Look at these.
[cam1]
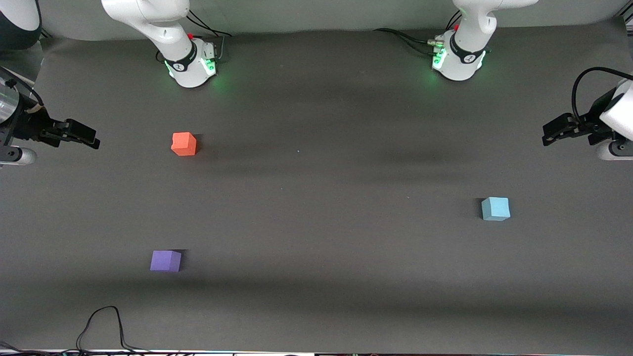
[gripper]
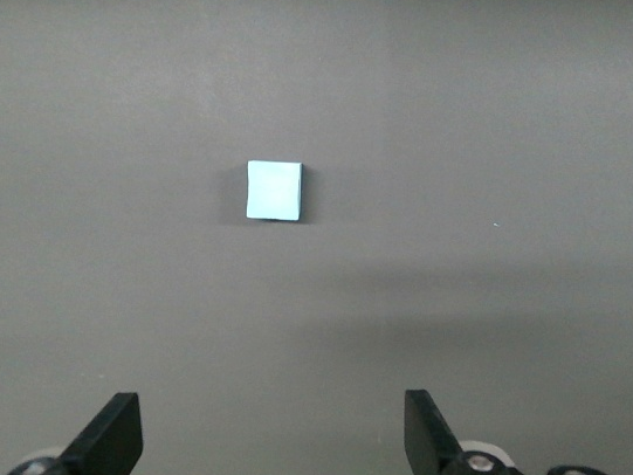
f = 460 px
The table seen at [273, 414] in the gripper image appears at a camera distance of 610 millimetres.
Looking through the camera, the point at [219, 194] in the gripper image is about 560 millimetres away.
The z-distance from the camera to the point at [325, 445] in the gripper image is 618 millimetres.
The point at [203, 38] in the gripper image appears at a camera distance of 529 millimetres.
